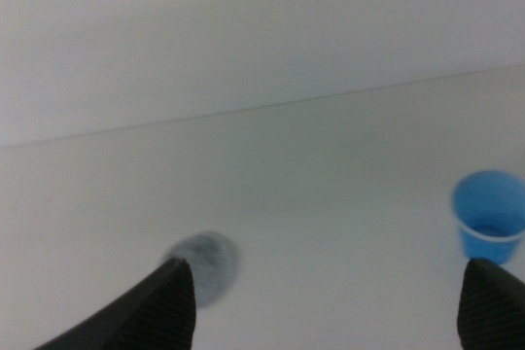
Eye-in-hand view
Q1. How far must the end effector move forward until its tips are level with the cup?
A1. About 28.2 centimetres

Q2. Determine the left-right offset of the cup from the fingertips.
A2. 17.6 centimetres to the right

